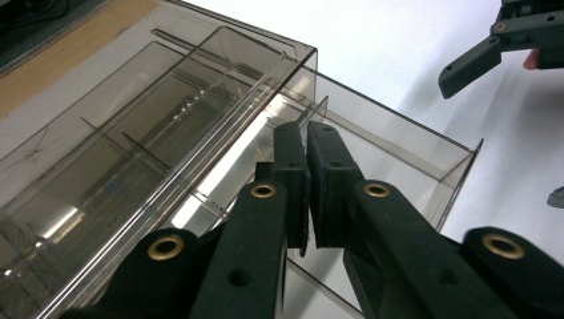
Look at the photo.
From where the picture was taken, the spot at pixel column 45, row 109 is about 28.7 cm away.
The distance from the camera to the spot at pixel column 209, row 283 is 5.1 cm.
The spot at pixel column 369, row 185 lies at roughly 7.9 cm from the camera.
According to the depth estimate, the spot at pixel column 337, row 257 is 18.7 cm from the camera.
